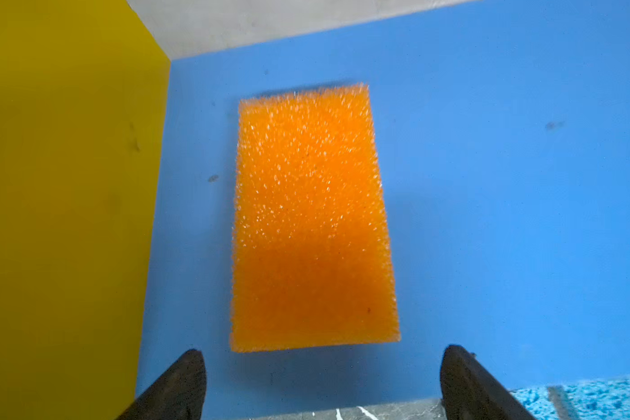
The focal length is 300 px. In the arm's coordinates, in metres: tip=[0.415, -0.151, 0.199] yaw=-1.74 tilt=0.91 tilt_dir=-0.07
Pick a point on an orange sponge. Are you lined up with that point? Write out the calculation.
Orange sponge: at (313, 221)
Where the gripper would land, going straight down: (333, 365)
Offset right in the image ~ -0.006 m
Offset up in the image ~ 0.056 m
Image right, in the arm's axes = (cos(yaw), sin(yaw)) = (cos(-1.74), sin(-1.74)) = (-0.168, -0.986)
Image up, in the arm's axes = (-sin(yaw), cos(yaw)) = (0.986, -0.168)
Move = offset right * image right + offset up * image up = -0.006 * (-0.168, -0.986) + 0.056 * (0.986, -0.168) = (0.056, -0.003) m
New position = tip + move = (0.415, -0.151) + (0.056, -0.003) = (0.471, -0.154) m
Distance to move = sqrt(0.056**2 + (-0.003)**2) = 0.056 m
Lined up (within 0.02 m)? 0.056 >= 0.02, so no
